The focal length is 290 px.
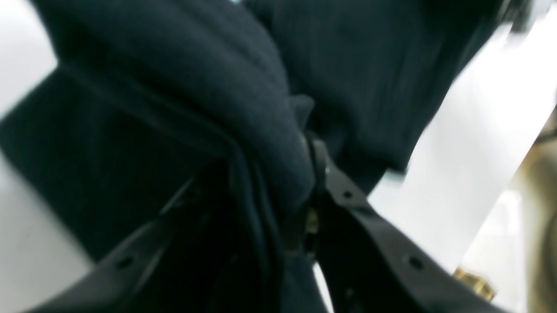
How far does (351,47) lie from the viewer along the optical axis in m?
0.239

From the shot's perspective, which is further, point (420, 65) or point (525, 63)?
point (525, 63)

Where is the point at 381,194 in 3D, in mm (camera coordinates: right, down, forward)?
(92, 34, 262)

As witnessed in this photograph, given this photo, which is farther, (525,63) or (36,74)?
(525,63)

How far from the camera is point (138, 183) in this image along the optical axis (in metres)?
0.154

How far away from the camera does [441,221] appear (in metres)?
0.282

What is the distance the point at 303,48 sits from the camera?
22.2cm

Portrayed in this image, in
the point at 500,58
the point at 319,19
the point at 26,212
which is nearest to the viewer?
the point at 26,212

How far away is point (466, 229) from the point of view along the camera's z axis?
292 mm

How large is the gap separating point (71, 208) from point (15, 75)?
0.282ft

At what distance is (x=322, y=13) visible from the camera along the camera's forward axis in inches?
9.23

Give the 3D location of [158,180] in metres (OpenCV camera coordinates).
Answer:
(-0.064, 0.013, 0.156)

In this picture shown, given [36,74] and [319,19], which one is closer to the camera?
[36,74]

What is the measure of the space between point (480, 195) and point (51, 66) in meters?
0.381

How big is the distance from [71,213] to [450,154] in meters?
0.322

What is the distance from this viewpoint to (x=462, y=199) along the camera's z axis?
0.296 m

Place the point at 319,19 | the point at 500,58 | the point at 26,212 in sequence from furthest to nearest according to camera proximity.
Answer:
the point at 500,58, the point at 319,19, the point at 26,212

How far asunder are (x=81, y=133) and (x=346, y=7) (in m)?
0.213

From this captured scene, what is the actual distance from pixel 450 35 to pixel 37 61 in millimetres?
308

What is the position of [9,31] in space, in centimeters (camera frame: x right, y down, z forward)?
(-15.4, -7.2, 16.6)

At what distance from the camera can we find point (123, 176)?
152 millimetres

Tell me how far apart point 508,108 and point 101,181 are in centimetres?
41.3

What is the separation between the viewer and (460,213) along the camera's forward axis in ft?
0.961
